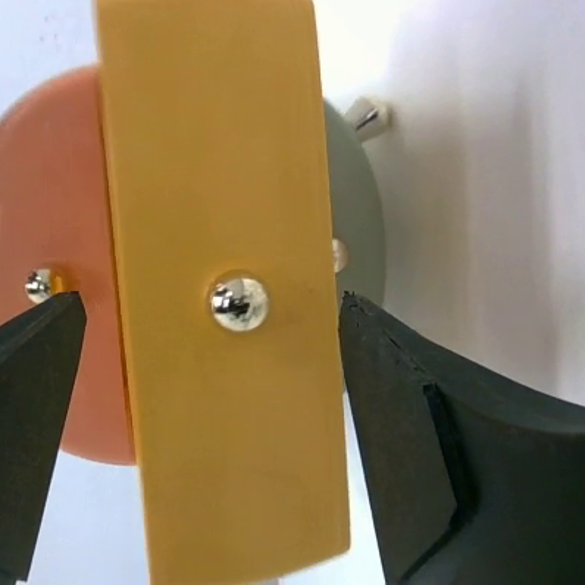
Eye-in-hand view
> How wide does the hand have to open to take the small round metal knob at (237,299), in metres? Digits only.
0.020
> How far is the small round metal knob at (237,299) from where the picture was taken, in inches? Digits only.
7.8
